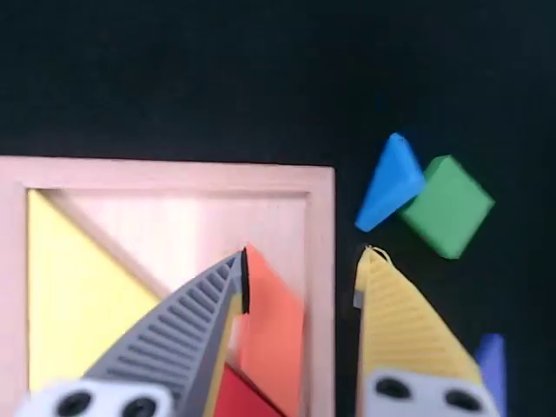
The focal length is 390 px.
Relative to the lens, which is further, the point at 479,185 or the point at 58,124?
the point at 479,185

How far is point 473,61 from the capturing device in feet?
0.61

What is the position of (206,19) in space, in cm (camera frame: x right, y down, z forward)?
(-2.4, -7.0, 15.2)

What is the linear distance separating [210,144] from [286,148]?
31mm

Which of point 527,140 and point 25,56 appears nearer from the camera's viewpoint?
point 25,56

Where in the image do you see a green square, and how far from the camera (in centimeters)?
(447,207), 18.1 centimeters

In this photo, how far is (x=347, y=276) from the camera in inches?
6.74

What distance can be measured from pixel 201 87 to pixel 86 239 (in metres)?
0.07

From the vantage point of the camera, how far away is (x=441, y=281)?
0.18m

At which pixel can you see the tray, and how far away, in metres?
[174, 174], 0.148 metres

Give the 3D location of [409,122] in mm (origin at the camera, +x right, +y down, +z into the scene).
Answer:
(63, -36, 177)

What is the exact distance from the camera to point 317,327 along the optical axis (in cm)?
16.7

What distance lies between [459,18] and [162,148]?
146mm

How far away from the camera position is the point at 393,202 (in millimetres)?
169

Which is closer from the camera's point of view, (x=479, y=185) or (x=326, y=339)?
(x=326, y=339)

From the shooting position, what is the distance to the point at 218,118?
0.502ft

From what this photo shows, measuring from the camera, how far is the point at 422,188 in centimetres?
16.7

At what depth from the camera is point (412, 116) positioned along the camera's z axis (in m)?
0.18

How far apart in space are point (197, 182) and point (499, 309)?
0.16 meters

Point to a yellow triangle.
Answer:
(77, 294)
